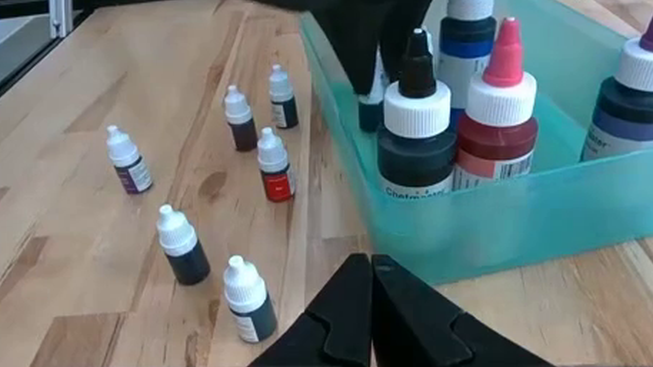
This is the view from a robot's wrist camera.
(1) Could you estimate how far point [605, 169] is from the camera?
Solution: Roughly 19.0cm.
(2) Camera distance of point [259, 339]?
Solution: Roughly 21.2cm.
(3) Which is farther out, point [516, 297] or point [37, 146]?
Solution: Point [37, 146].
